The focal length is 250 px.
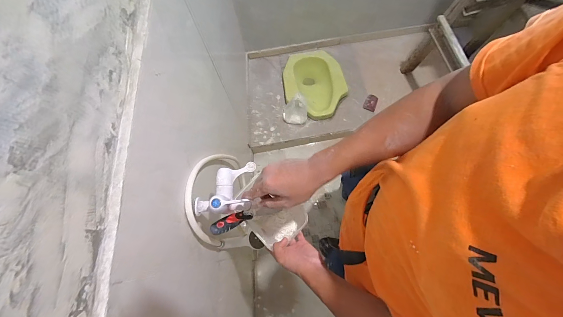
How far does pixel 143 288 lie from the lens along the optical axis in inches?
14.66

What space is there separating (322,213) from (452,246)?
3.798 ft

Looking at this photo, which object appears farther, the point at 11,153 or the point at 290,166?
the point at 290,166

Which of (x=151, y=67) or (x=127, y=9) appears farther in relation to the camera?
(x=151, y=67)

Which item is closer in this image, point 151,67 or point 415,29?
point 151,67

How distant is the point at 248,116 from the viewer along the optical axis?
4.722ft

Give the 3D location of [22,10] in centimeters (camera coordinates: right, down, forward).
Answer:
(-23.9, -13.6, 23.4)

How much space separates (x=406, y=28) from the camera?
62.40 inches

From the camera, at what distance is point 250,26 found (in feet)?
4.641

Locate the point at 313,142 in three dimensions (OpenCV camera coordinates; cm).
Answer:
(18.7, -9.1, 145.6)

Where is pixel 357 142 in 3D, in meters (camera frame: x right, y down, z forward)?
(0.124, -0.026, 0.415)

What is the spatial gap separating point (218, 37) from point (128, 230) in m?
1.081

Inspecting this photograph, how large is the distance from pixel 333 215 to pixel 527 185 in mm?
1201

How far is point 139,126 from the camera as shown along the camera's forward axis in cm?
124.1

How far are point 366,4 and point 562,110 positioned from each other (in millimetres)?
1413

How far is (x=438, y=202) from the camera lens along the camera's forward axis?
0.859 feet

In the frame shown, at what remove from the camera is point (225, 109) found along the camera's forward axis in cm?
140.7

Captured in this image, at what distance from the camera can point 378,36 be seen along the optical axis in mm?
1585

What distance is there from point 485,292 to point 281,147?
1275 mm

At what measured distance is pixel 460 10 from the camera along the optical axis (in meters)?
1.068

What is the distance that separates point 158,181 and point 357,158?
117.5cm

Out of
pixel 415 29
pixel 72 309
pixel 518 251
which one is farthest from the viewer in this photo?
pixel 415 29

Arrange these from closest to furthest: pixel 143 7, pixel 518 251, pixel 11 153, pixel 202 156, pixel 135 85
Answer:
1. pixel 518 251
2. pixel 11 153
3. pixel 135 85
4. pixel 143 7
5. pixel 202 156
